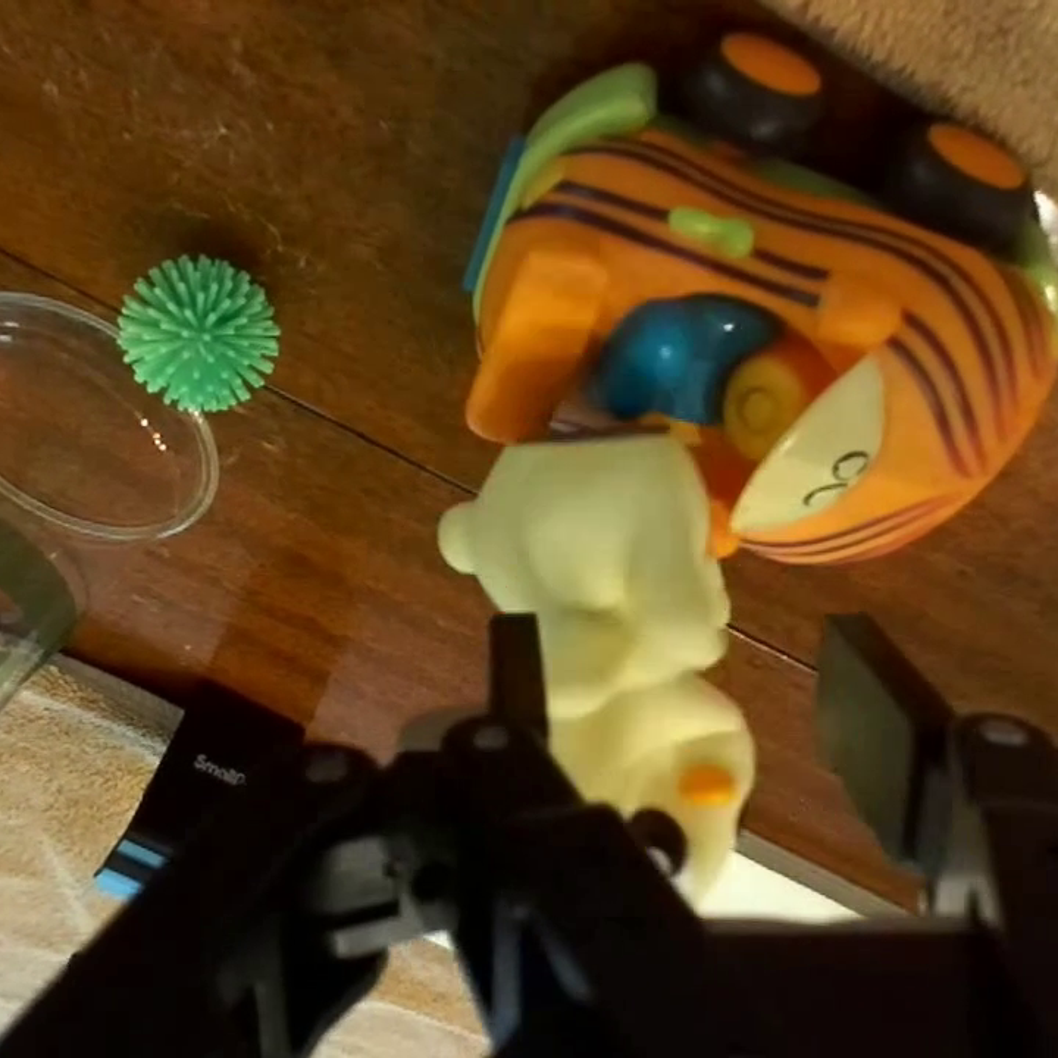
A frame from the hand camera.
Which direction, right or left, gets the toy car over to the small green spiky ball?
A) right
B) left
B
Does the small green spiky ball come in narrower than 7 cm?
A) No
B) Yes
B
